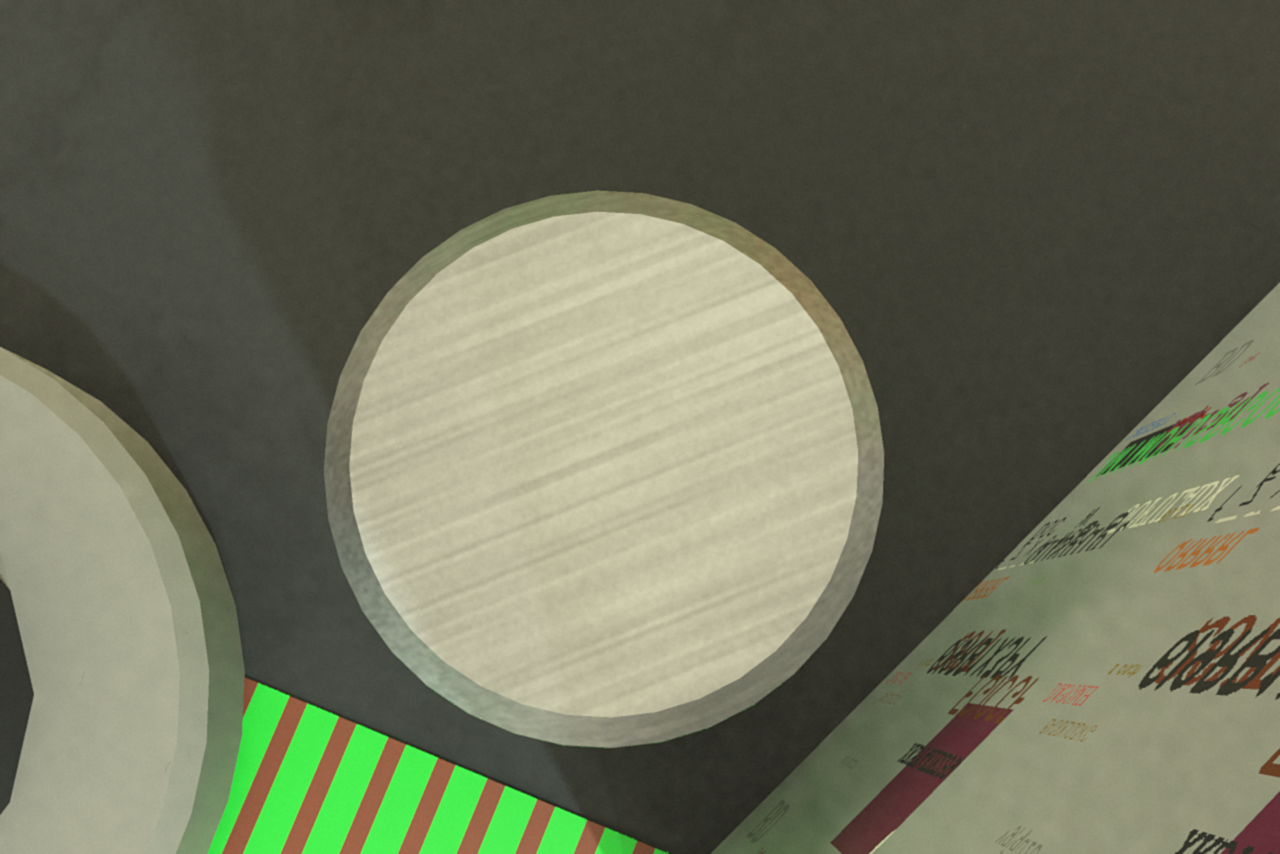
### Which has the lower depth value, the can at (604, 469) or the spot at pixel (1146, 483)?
The nearer one is the can at (604, 469).

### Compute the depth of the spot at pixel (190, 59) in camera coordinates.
The spot at pixel (190, 59) sits about 33.5 cm away.

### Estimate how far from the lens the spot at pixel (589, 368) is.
Roughly 21.6 cm.

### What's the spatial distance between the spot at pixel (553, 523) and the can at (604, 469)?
That's roughly 1.0 cm.

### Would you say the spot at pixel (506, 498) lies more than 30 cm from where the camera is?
No.

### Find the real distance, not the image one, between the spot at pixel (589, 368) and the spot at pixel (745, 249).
My estimate is 2.6 cm.

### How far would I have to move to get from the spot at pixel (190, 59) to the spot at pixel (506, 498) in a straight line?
They're about 16.5 cm apart.

